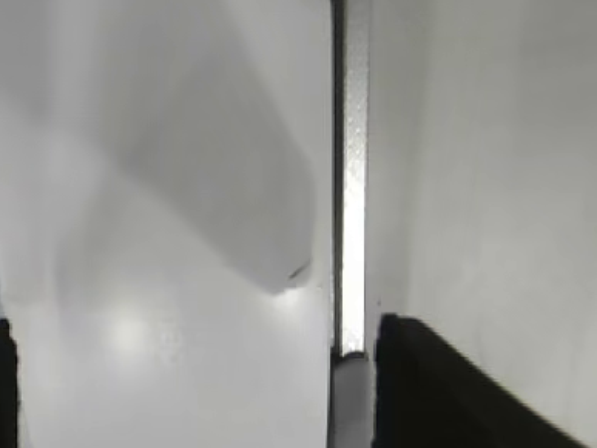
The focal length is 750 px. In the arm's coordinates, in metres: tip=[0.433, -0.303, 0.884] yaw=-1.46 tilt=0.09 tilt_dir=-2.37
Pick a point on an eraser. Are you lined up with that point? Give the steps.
Eraser: at (153, 223)
Spot straight below the gripper: (185, 290)
Offset right in the image ≈ -0.006 m
Offset up in the image ≈ 0.014 m
Image right, in the arm's axes = (cos(yaw), sin(yaw)) = (cos(-1.46), sin(-1.46)) = (0.111, -0.994)
Image up, in the arm's axes = (-sin(yaw), cos(yaw)) = (0.994, 0.111)
Move = offset right × image right + offset up × image up = -0.006 × (0.111, -0.994) + 0.014 × (0.994, 0.111) = (0.013, 0.008) m
Target = tip + move = (0.433, -0.303) + (0.013, 0.008) = (0.446, -0.295) m
Length of the move = √(0.013² + 0.008²) = 0.015 m
Lined up (within 0.02 m)? 0.015 < 0.02, so yes
